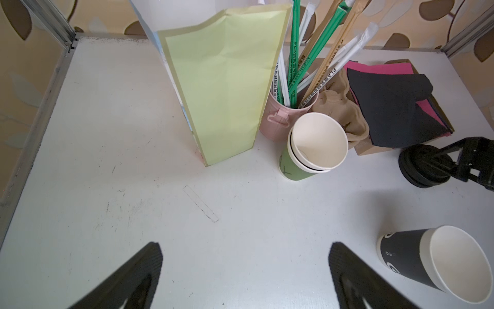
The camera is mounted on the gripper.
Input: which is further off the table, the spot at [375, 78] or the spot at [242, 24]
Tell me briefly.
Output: The spot at [242, 24] is higher.
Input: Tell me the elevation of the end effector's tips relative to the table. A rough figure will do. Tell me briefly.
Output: The tips are 243 millimeters up.
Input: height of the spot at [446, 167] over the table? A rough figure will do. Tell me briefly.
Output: Its height is 61 millimeters.
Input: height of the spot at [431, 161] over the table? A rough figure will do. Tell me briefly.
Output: Its height is 52 millimeters.
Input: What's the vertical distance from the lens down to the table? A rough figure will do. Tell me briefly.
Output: It's 349 millimeters up.
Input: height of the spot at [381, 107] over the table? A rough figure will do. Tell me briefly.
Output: It's 64 millimeters up.
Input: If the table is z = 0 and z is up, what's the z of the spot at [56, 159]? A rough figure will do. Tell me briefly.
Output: It's 0 millimeters up.
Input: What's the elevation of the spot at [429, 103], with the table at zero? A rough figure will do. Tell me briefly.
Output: It's 56 millimeters up.
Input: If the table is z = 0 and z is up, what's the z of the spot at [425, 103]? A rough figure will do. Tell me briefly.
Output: Its height is 55 millimeters.
